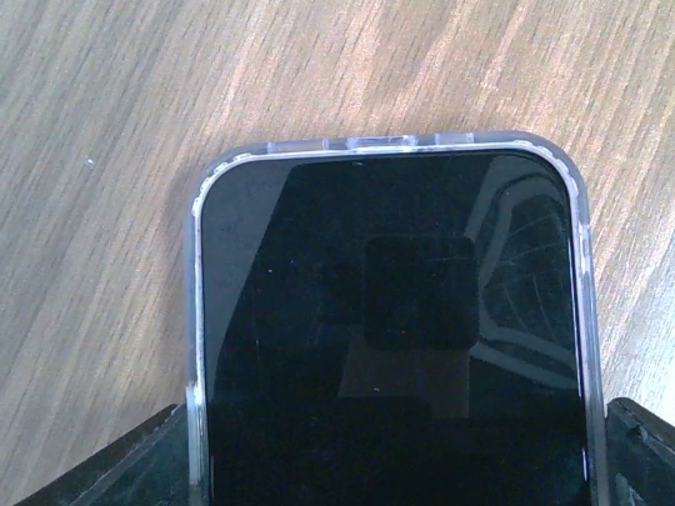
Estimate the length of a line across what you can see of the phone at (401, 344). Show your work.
Actual size ≈ 7.6 cm
Endpoints: (191, 349), (596, 340)
Apparent size = √((596 − 191)² + (349 − 340)²) = 405 px
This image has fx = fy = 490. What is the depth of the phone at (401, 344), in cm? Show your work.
Distance = focal length × actual size ÷ apparent size = 490 × 7.6 ÷ 405 = 9.2 cm
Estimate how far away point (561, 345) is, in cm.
9.0
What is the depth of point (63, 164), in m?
0.102
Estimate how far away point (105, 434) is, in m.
0.099
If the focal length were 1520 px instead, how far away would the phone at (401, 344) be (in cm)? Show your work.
Distance = focal length × actual size ÷ apparent size = 1520 × 7.6 ÷ 405 = 28.5 cm
